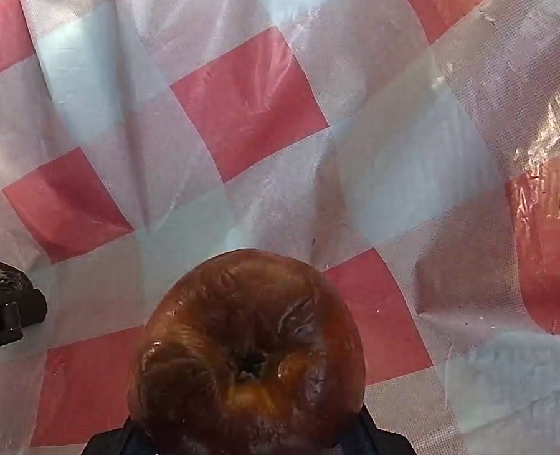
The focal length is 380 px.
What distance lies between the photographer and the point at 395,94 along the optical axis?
14.5 centimetres

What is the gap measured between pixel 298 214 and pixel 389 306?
0.185 ft

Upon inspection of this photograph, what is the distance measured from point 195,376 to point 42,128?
0.14m

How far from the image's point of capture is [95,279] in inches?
7.18

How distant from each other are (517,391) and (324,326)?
0.10 m

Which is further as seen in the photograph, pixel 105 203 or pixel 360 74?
pixel 105 203

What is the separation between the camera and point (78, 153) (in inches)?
6.20

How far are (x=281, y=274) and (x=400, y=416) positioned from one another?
0.09m

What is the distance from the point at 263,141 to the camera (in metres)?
0.17

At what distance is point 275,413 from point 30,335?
0.572 feet

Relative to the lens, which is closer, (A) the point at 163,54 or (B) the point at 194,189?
(A) the point at 163,54

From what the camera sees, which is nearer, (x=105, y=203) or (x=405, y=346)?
(x=405, y=346)

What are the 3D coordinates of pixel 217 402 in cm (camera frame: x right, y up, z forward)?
(-1.3, -3.7, 7.4)

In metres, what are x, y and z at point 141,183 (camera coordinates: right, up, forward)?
(-0.063, 0.022, 0.170)

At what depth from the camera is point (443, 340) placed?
144 mm

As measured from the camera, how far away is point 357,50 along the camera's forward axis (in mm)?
149

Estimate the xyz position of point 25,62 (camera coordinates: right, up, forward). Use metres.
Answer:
(-0.110, 0.082, 0.135)

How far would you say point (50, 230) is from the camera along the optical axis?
17.3 cm

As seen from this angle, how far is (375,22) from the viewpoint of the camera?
0.14 metres

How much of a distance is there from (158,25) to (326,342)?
0.14 metres

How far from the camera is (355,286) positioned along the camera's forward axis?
163mm
